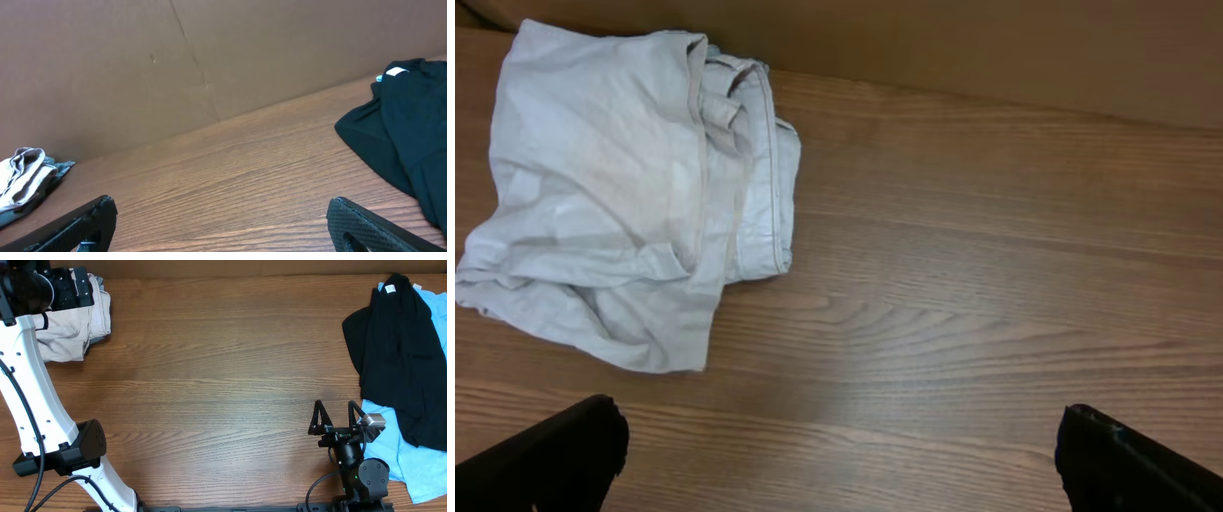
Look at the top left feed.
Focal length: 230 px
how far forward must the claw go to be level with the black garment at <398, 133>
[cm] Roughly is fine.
Approx. 22 cm
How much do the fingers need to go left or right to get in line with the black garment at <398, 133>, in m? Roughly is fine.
0.25 m to the right
